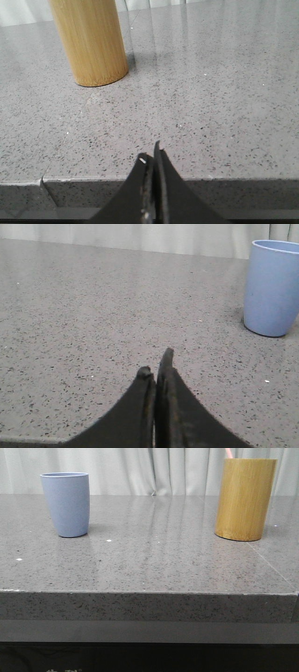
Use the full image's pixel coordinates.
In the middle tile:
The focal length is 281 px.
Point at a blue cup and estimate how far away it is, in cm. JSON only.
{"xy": [279, 288], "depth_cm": 31.4}
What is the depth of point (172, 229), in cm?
74.5
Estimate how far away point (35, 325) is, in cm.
32.6
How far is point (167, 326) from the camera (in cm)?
35.4
